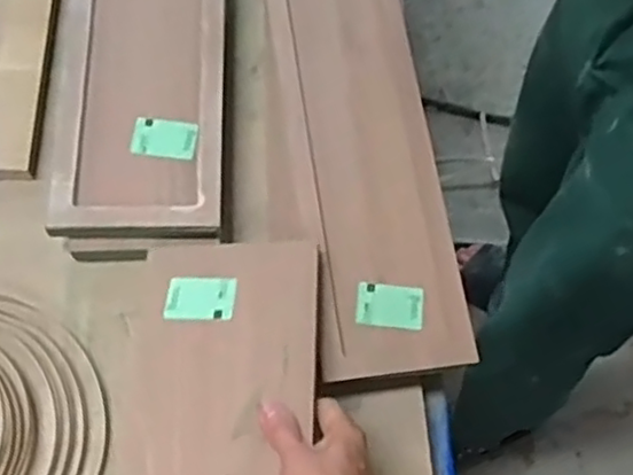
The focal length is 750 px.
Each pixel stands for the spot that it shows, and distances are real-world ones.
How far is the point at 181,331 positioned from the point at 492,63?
3.845 ft

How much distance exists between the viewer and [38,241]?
0.73 metres

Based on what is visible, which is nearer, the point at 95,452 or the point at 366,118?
the point at 95,452

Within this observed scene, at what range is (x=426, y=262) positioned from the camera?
0.70 meters

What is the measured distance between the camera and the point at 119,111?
2.471 ft

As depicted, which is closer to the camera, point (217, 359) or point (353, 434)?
point (353, 434)

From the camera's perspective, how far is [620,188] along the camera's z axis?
62.5 cm

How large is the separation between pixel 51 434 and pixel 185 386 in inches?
5.78

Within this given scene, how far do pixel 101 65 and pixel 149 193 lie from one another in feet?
0.50

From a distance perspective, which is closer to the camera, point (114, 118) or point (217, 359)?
point (217, 359)

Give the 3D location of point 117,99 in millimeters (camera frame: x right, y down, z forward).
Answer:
(-197, -136, 758)

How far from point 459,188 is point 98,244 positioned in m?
0.93

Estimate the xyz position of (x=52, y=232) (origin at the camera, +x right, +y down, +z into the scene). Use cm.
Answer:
(-24.7, -0.4, 70.7)

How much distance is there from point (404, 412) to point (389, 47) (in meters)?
0.38

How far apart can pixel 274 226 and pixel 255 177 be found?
7.3 centimetres

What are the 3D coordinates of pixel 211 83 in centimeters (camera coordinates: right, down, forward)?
(-10.5, -15.4, 76.4)

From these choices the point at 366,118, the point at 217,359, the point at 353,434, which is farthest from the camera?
the point at 366,118

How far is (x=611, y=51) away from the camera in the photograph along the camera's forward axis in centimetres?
61.2

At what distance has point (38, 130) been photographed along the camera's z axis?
2.540 feet

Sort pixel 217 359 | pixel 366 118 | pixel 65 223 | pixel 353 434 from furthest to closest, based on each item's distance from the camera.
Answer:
pixel 366 118, pixel 65 223, pixel 217 359, pixel 353 434

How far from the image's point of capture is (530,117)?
2.906ft

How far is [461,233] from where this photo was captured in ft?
4.89

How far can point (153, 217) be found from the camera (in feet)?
2.27
